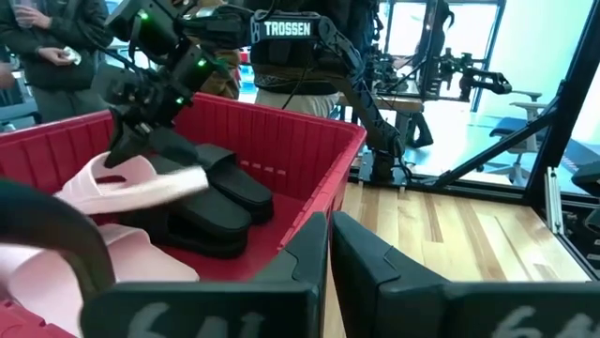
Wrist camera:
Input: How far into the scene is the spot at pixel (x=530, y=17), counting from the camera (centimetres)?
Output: 332.3cm.
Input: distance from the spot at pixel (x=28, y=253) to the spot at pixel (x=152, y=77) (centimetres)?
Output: 23.9cm.
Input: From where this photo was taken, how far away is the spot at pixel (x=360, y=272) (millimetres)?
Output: 68mm.
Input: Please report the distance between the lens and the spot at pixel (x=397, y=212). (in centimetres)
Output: 70.8cm.
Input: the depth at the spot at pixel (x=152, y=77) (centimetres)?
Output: 38.8cm.
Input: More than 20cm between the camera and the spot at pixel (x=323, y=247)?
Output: No.
